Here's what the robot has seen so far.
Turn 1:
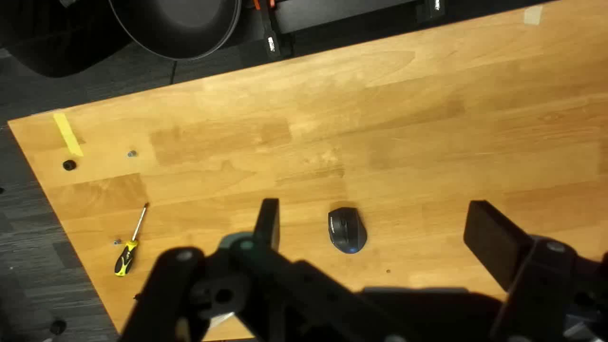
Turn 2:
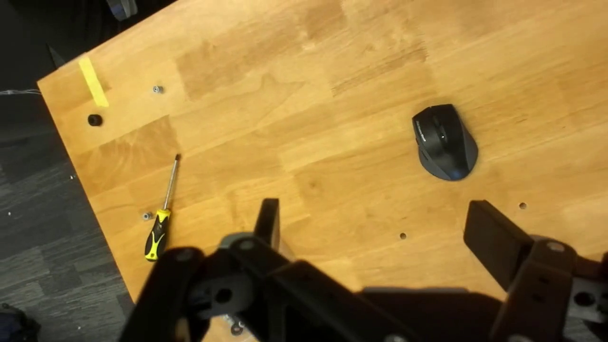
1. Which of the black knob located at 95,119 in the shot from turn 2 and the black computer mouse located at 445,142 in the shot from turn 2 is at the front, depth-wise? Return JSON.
{"value": "black computer mouse"}
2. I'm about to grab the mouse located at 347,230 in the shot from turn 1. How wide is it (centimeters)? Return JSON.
{"value_cm": 7.0}
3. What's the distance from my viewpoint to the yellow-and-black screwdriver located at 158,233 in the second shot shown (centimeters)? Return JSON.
{"value_cm": 59.8}
